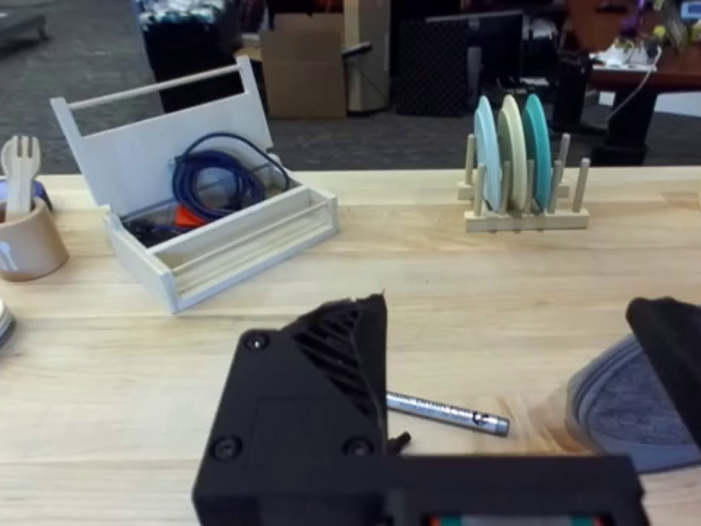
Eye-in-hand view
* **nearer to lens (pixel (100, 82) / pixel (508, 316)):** pixel (508, 316)
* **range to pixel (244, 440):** 10.8 centimeters
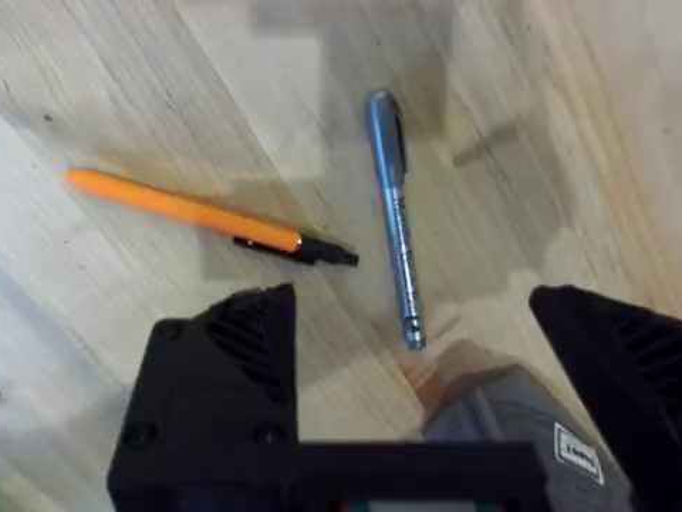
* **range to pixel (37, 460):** 29.4 centimeters
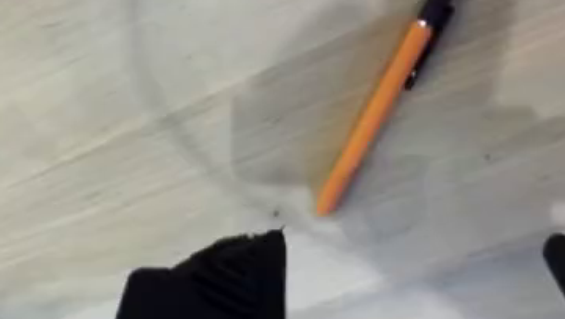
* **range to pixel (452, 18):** 27.8 centimeters
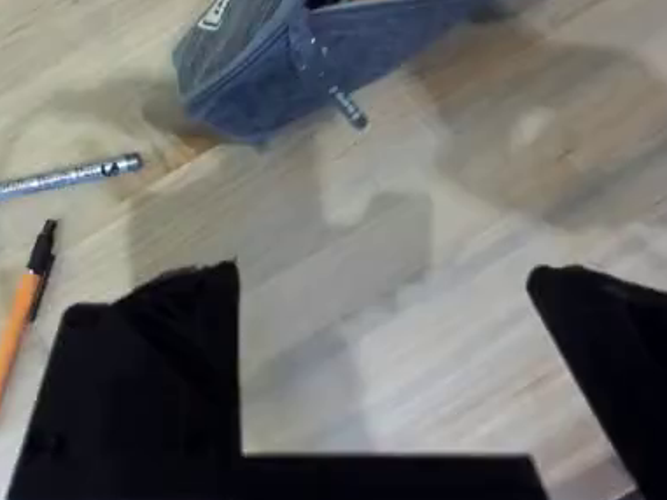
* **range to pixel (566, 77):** 44.0 centimeters
